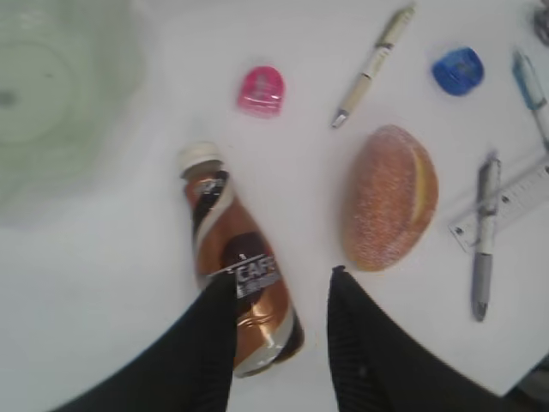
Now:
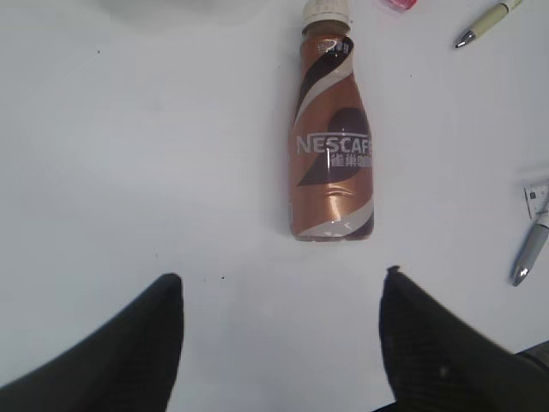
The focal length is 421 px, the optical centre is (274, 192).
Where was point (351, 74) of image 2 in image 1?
[234, 201]
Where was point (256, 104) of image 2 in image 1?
[169, 251]
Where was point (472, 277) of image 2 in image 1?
[436, 331]
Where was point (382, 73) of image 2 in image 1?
[274, 176]
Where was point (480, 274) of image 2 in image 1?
[443, 324]
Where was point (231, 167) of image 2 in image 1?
[164, 319]
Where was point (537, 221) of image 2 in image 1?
[476, 251]
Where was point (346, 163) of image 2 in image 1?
[248, 291]
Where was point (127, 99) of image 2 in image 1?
[50, 296]
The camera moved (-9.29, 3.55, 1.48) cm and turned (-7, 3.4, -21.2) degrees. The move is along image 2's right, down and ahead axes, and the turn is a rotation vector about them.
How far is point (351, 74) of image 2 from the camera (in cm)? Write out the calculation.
Same point in image 1: (234, 201)
Lens distortion: small
With the camera's turn undone = (234, 201) rotated by (7, -3.4, 21.2) degrees = (218, 130)
Shift in x = 218 - 351 = -133 px
Pixels from centre = 218 - 274 = -56 px
Depth = (focal length · move right - pixels from centre · move ahead) / shift = (421 · (-9.29) - (-56) · 1.48) / (-133) = (-3911.09 - (-82.88)) / (-133) = -3828.21 / (-133) = 28.8 cm
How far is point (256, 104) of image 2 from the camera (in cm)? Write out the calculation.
Same point in image 1: (169, 251)
Lens distortion: small
With the camera's turn undone = (169, 251) rotated by (7, -3.4, 21.2) degrees = (138, 154)
Shift in x = 138 - 256 = -118 px
Pixels from centre = 138 - 274 = -136 px
Depth = (focal length · move right - pixels from centre · move ahead) / shift = (421 · (-9.29) - (-136) · 1.48) / (-118) = (-3911.09 - (-201.28)) / (-118) = -3709.81 / (-118) = 31.4 cm
